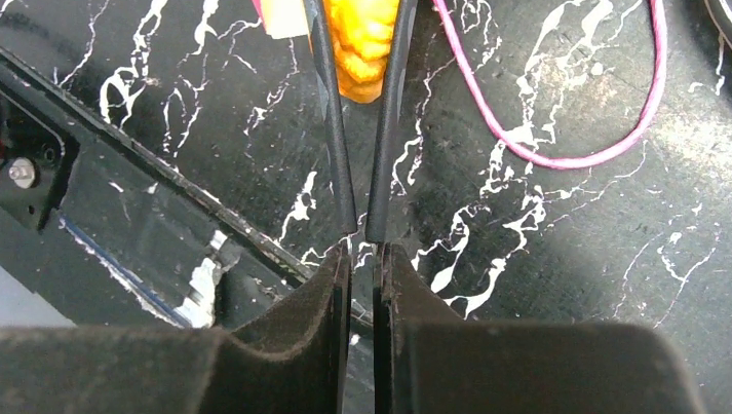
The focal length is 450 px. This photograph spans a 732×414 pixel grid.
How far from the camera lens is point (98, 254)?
28.1cm

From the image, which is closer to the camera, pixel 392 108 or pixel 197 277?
pixel 392 108

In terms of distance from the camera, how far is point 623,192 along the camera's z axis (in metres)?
0.171

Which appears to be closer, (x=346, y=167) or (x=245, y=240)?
(x=346, y=167)

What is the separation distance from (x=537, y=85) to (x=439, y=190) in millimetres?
60

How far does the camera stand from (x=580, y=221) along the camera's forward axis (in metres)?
0.178

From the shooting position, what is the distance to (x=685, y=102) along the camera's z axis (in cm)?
16.0

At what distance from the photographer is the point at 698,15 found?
15.6 centimetres

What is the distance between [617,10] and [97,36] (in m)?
0.273

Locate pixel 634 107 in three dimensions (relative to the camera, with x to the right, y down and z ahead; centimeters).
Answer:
(10.5, -3.9, 16.7)

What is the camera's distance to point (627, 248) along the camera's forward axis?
173 millimetres

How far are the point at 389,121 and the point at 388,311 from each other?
0.063 metres

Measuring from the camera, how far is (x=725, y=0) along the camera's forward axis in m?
0.141

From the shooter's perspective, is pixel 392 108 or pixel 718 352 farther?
pixel 718 352

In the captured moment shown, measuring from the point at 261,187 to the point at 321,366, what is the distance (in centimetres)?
17.4

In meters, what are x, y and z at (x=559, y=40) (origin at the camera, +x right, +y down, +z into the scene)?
(0.078, -0.067, 0.174)

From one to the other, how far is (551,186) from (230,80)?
0.167 meters

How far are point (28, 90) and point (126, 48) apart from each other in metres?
0.090

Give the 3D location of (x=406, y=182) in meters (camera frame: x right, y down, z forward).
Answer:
(0.019, -0.011, 0.205)

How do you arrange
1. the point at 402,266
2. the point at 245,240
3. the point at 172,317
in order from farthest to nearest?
the point at 172,317, the point at 245,240, the point at 402,266

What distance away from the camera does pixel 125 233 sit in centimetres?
27.6

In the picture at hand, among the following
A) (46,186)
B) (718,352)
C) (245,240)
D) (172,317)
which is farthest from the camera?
(46,186)

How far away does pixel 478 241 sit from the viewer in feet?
0.639
